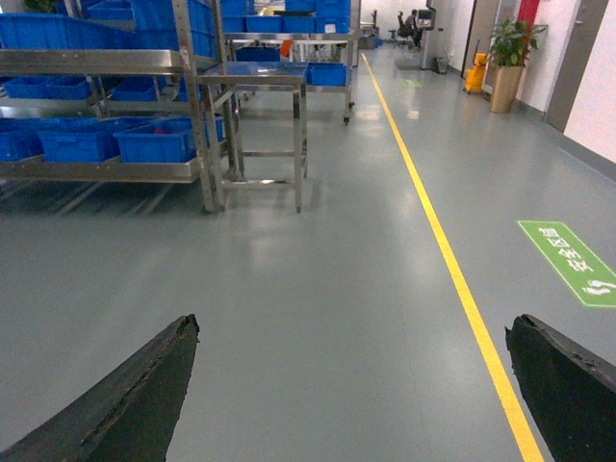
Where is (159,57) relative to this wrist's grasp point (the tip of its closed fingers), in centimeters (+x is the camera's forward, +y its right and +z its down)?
(167.1, -71.8, -86.1)

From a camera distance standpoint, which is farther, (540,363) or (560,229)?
(560,229)

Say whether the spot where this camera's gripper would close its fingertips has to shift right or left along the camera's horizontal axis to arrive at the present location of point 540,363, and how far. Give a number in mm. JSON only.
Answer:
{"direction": "right", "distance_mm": 43}

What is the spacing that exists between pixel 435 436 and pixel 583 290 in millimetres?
1094

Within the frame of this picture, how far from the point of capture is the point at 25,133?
216.5 centimetres

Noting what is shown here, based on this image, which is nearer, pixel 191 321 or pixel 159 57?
pixel 191 321

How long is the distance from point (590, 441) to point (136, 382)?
0.089m

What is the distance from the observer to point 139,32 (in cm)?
216.4

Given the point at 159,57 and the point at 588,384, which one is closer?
the point at 588,384

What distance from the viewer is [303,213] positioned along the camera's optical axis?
2358 millimetres

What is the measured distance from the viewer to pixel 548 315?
1.571 meters

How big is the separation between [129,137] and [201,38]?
76.9 centimetres

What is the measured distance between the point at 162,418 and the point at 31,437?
2.6 cm

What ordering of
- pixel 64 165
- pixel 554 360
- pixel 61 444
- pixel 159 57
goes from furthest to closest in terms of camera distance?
pixel 64 165 > pixel 159 57 > pixel 554 360 > pixel 61 444

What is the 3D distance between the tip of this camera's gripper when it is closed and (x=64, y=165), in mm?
2429

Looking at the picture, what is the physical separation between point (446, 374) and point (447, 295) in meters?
0.449

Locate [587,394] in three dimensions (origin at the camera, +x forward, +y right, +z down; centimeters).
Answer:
(7.6, 5.4, 3.1)

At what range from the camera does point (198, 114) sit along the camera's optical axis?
6.658ft

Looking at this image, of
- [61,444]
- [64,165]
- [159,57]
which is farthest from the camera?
[64,165]

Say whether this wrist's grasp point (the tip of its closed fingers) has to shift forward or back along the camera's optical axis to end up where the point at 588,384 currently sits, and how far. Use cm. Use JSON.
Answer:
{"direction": "back", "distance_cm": 2.5}

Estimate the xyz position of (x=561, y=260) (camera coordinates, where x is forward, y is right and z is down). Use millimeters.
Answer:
(1930, 1241, 106)

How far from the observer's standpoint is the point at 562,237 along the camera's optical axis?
2126mm

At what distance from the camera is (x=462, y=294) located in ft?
5.534

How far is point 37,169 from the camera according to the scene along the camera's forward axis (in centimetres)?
209.1

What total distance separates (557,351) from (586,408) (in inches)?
0.49

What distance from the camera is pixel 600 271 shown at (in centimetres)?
184.7

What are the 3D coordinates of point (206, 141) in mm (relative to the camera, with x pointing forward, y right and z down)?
(2183, -605, -555)
